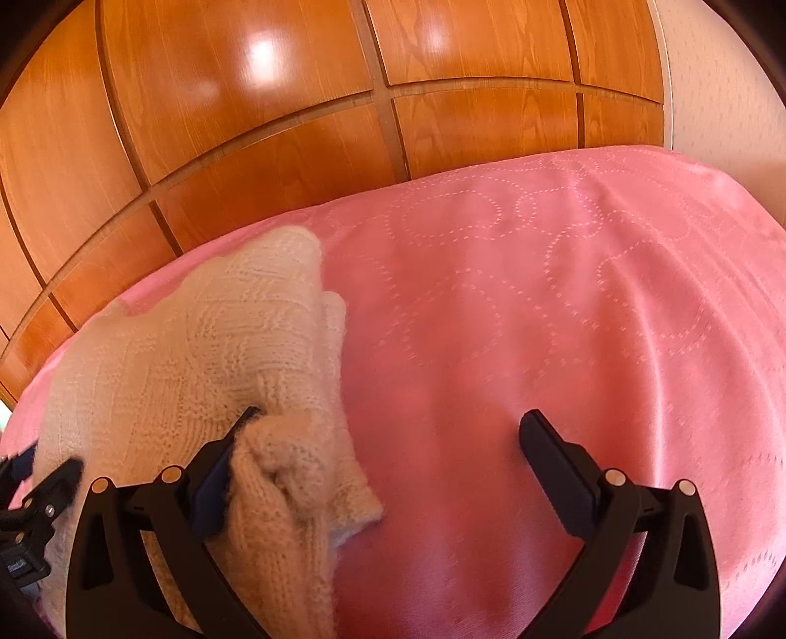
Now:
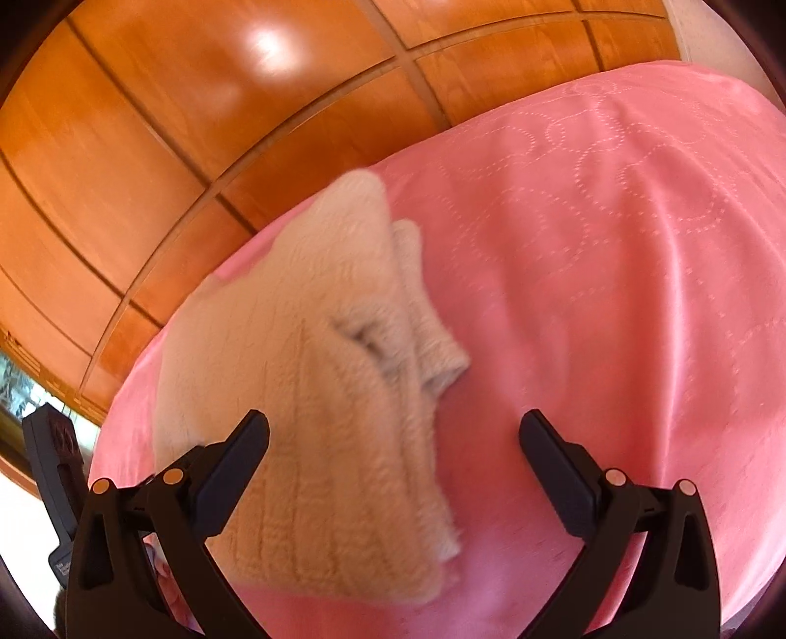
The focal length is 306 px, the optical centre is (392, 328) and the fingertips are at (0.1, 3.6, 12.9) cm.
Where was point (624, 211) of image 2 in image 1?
[600, 321]
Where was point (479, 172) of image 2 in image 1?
[430, 239]
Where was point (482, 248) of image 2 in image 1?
[417, 346]
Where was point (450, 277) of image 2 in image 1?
[370, 383]
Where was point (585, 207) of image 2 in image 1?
[553, 309]
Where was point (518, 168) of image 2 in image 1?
[478, 244]
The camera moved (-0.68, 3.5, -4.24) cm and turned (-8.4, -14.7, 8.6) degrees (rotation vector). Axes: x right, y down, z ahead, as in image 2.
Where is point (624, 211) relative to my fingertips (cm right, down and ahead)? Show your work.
Same point in image 1: (600, 321)
Lens distortion: too large to triangulate
Depth ≈ 14.1 cm
Right of the camera ≈ 14.7 cm
Down from the camera ≈ -7.4 cm
From the fingertips = (right, down, depth) - fingertips = (14.7, -7.4, 14.1) - (0.1, 3.6, 12.9) = (14.6, -11.0, 1.2) cm
Would closing now pinch that exact spot? no
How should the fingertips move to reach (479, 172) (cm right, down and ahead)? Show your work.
Same point in image 1: (430, 239)
Lens distortion: too large to triangulate
Depth ≈ 26.3 cm
Right of the camera ≈ 8.6 cm
Down from the camera ≈ -15.3 cm
From the fingertips = (right, down, depth) - fingertips = (8.6, -15.3, 26.3) - (0.1, 3.6, 12.9) = (8.5, -18.9, 13.4) cm
Would closing now pinch that exact spot? no
